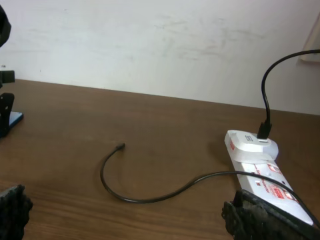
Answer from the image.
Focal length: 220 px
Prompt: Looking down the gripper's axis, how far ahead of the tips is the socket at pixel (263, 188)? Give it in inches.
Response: 6 inches

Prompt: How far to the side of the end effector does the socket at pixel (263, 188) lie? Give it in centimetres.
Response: 18 centimetres to the right

